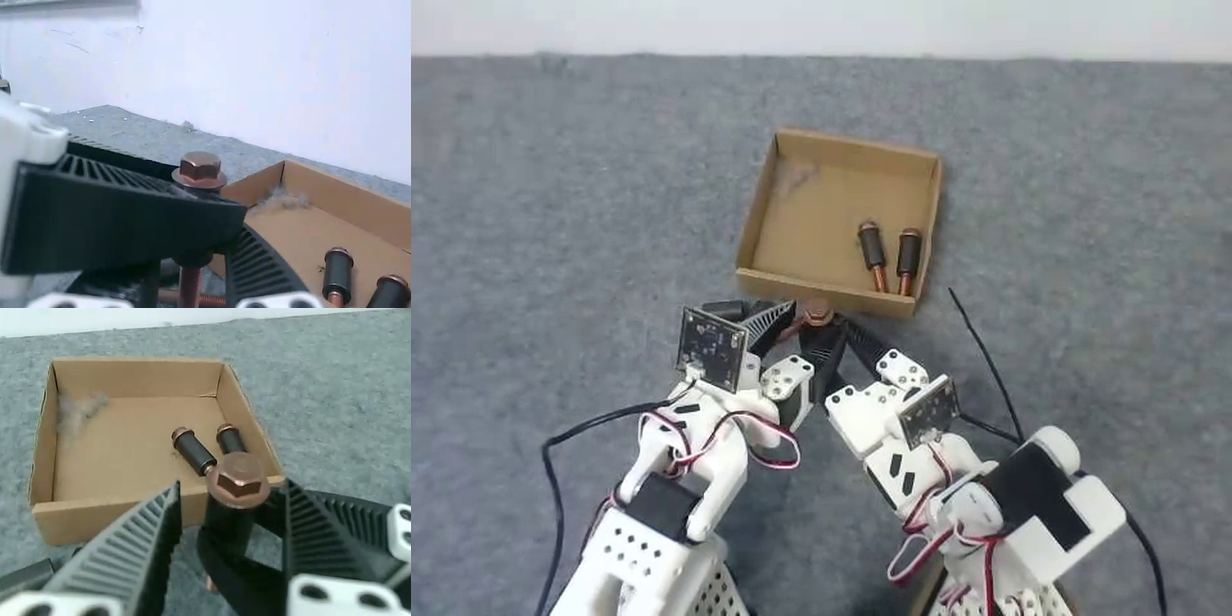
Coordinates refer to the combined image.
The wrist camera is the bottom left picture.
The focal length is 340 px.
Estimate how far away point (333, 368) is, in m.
0.455
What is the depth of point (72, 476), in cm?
27.8
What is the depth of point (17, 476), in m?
0.250
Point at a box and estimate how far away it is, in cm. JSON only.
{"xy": [129, 366], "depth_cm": 33.1}
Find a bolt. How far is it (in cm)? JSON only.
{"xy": [193, 451], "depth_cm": 28.7}
